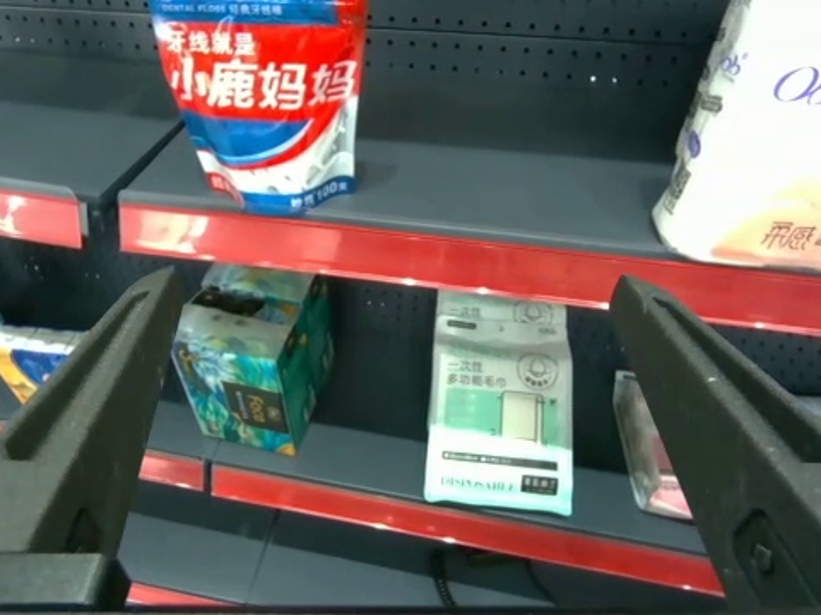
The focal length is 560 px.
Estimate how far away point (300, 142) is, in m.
0.39
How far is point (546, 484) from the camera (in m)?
0.64
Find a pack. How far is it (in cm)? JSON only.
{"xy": [262, 58], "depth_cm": 35.9}
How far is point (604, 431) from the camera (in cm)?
72.7
